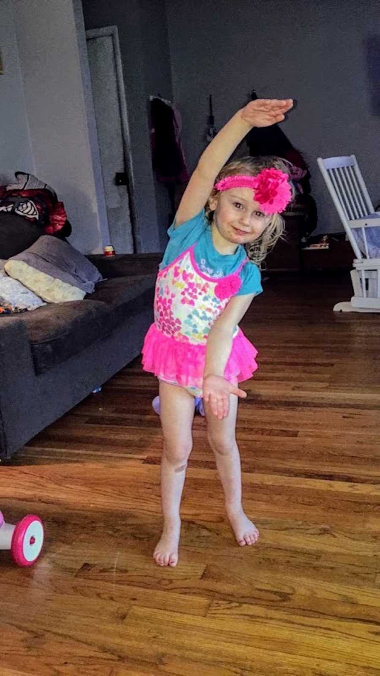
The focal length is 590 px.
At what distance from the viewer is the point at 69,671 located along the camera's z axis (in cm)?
121

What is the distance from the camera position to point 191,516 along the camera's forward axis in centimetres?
174

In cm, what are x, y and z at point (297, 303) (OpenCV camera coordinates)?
(82, -26, 446)

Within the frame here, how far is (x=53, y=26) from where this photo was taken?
379 cm

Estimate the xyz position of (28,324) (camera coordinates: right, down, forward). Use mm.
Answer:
(-650, -53, 2354)

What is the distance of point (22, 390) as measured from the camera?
214 cm

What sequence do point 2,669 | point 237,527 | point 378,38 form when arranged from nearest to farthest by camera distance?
1. point 2,669
2. point 237,527
3. point 378,38

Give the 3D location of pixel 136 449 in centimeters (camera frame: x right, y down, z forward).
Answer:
(-20, 42, 221)

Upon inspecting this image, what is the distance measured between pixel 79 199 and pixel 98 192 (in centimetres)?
14

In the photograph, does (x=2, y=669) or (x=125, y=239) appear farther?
(x=125, y=239)

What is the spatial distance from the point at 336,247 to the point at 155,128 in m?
2.01

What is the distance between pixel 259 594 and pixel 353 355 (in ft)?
6.36

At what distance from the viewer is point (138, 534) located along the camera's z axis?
66.0 inches

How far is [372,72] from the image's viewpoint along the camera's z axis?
545 cm

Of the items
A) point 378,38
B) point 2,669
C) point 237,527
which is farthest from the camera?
point 378,38

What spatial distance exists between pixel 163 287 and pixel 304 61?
16.6 ft

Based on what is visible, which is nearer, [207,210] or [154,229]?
[207,210]

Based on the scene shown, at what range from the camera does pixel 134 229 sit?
5434mm

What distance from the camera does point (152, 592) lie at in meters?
1.43

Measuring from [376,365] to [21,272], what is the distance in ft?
5.87

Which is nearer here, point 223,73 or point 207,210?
point 207,210

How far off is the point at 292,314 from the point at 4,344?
254 centimetres

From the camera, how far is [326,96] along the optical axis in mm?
5648
